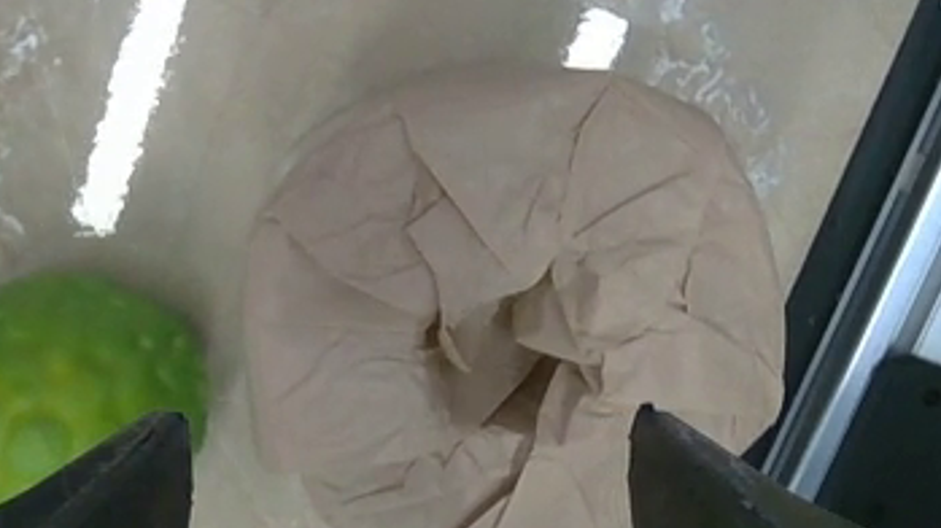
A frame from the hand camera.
Operator: Using only one horizontal arrow key, which one, right or left, walks a crosshair from the tan roll onto the green fruit seen at 52,389?
Robot: Left.
Operator: Turn this photo 90° to the right: does the green fruit seen at 52,389 end up below or above the tan roll?
Robot: Above.
